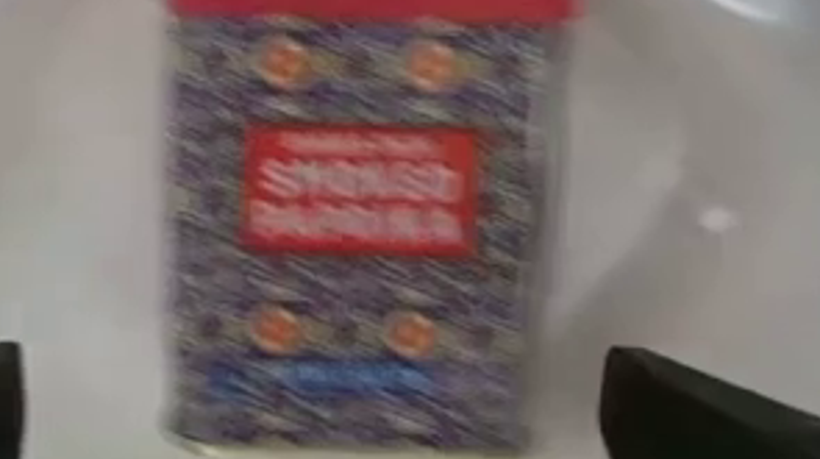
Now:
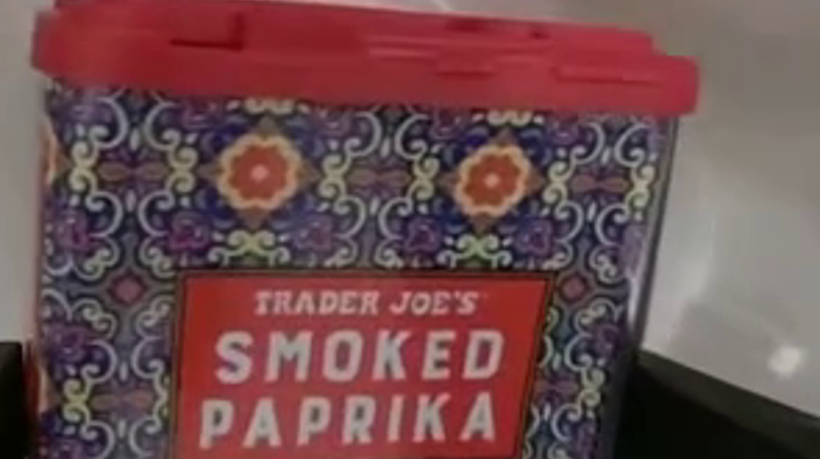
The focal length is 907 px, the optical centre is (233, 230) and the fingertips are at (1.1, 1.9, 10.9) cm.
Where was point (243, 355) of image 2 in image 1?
[283, 176]
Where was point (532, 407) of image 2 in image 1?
[476, 219]
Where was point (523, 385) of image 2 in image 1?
[469, 204]
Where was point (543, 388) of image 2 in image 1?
[481, 206]
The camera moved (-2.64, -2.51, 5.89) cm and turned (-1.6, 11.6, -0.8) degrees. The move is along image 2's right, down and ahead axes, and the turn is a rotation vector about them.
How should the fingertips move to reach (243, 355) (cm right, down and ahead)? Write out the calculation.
Same point in image 1: (283, 176)
Lens distortion: small
Corrected for the turn = (283, 176) rotated by (1.6, -11.6, 0.8) degrees = (99, 149)
Disparity in y = 149 - 355 = -206 px
Pixels from centre = 149 - 230 = -81 px
Depth = (focal length * move down - pixels from centre * move ahead) / disparity = (907 * (-2.51) - (-81) * 5.89) / (-206) = (-2276.57 - (-477.09)) / (-206) = -1799.48 / (-206) = 8.7 cm
Right of the camera = (x - centre x) * depth / focal length = (243 - 233) * 8.7 / 907 = 0.1 cm
Down from the camera = (y - centre y) * depth / focal length = (355 - 230) * 8.7 / 907 = 1.2 cm
From the fingertips = (right, down, depth) - fingertips = (0.1, 1.2, 8.7) - (1.1, 1.9, 10.9) = (-1.0, -0.7, -2.2) cm
Would the fingertips close on that exact spot? maybe
